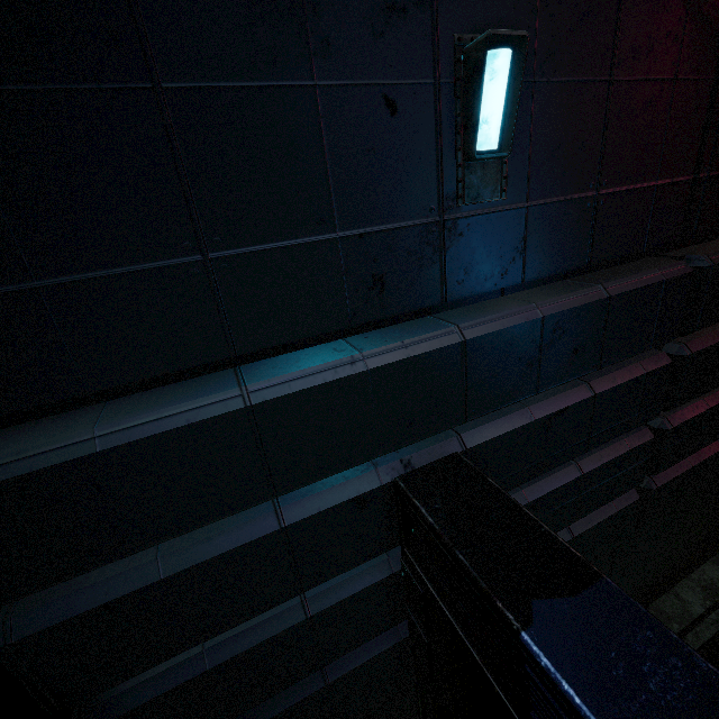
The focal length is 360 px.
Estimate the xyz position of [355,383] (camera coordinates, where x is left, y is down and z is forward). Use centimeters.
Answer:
(2, 15, 228)

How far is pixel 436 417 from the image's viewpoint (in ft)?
8.72

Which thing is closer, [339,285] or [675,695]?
[675,695]

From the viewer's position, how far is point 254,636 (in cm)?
267

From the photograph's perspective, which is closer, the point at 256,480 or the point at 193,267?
the point at 193,267

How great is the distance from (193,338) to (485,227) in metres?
2.08

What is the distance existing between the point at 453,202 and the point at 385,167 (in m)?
0.54

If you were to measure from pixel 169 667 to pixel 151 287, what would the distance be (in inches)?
103

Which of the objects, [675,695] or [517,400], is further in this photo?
[517,400]

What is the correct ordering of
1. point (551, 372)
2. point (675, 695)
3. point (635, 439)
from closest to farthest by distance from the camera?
point (675, 695) < point (551, 372) < point (635, 439)

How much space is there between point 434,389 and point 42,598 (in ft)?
8.71

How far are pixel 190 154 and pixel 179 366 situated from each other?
109cm

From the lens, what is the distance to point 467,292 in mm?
2680

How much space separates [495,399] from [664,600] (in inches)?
256

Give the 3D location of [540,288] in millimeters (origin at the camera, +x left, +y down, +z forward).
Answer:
(-1610, -633, 3189)

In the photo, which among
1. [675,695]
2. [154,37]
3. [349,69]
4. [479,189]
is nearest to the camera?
[675,695]

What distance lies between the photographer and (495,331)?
2.63m

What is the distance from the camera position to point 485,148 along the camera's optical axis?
7.48 feet

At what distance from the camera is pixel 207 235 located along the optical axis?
6.17 feet

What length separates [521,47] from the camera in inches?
81.8

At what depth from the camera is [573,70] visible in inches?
96.3

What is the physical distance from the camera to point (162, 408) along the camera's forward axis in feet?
6.40

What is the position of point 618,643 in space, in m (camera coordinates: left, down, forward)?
(-1.11, 1.22, 1.54)
